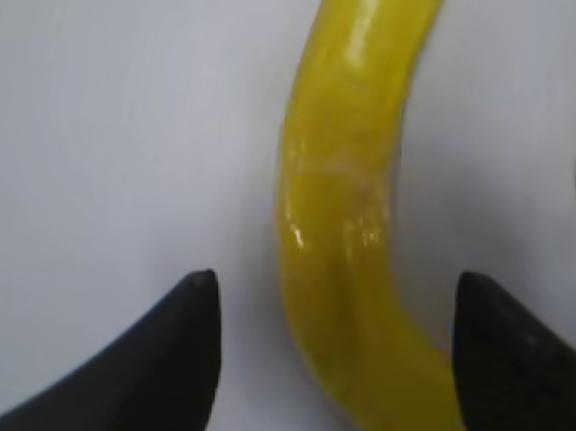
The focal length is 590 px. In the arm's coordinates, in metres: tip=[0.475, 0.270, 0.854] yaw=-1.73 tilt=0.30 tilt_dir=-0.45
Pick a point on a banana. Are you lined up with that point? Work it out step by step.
Banana: at (354, 188)
Where the gripper would land: (320, 260)
Offset right in the image ≈ 0.010 m
Offset up in the image ≈ 0.019 m
Image right, in the arm's axes = (cos(yaw), sin(yaw)) = (cos(-1.73), sin(-1.73)) = (-0.159, -0.987)
Image up, in the arm's axes = (-sin(yaw), cos(yaw)) = (0.987, -0.159)
Move = offset right × image right + offset up × image up = 0.010 × (-0.159, -0.987) + 0.019 × (0.987, -0.159) = (0.017, -0.013) m
Goal = tip + move = (0.475, 0.270) + (0.017, -0.013) = (0.492, 0.257) m
Distance to move = √(0.017² + (-0.013)²) = 0.021 m
Lined up (within 0.02 m)? 0.021 ≥ 0.02, so no
